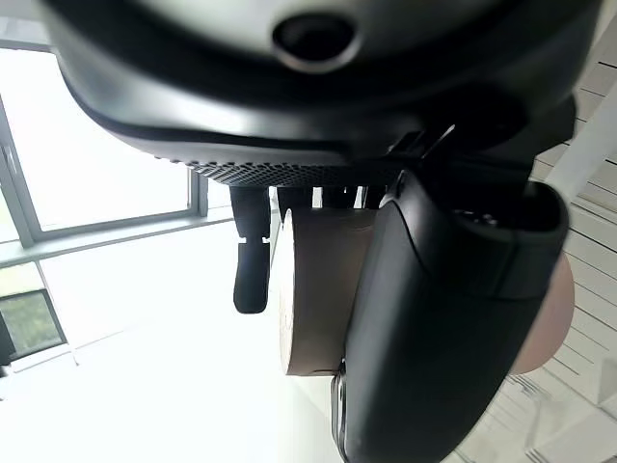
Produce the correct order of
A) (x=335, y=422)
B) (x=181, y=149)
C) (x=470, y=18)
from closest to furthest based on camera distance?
(x=470, y=18), (x=181, y=149), (x=335, y=422)

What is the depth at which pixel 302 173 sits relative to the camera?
3.05 inches

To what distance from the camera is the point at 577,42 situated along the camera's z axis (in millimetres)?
44

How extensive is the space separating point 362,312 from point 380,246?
0.73 inches

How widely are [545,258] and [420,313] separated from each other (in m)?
0.025

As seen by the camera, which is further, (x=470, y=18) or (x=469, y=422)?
(x=469, y=422)

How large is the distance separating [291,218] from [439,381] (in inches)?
2.74

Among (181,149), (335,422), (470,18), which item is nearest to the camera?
(470,18)

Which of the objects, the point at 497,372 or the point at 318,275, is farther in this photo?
the point at 318,275

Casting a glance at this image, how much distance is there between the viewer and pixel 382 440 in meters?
0.073

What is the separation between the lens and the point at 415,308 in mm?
60

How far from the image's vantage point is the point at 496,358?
0.062 meters

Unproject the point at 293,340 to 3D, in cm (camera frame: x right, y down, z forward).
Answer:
(-0.9, 3.2, 9.4)

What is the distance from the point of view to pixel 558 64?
46mm

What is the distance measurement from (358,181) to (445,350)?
0.047m

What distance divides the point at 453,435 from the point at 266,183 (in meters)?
0.083

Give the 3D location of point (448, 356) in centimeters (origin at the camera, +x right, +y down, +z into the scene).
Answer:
(2.7, 2.4, 6.3)

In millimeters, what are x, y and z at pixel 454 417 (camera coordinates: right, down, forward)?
(31, 41, 68)

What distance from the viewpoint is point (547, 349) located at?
11.8cm

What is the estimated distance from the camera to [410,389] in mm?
67

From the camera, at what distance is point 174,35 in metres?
0.045

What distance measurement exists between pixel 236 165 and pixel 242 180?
1.6 cm

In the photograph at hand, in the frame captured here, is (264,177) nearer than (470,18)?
No
